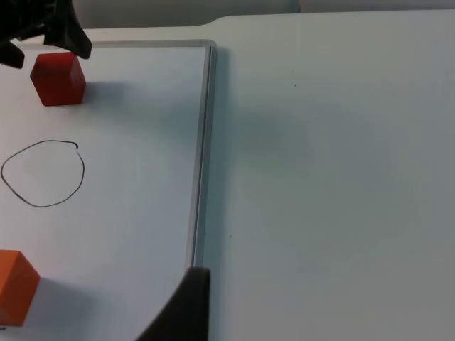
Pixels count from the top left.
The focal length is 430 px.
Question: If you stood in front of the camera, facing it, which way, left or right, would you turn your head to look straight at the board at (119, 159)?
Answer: right

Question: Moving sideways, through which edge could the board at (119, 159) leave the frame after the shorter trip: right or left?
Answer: left

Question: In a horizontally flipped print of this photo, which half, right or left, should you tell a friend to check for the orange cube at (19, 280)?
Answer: right

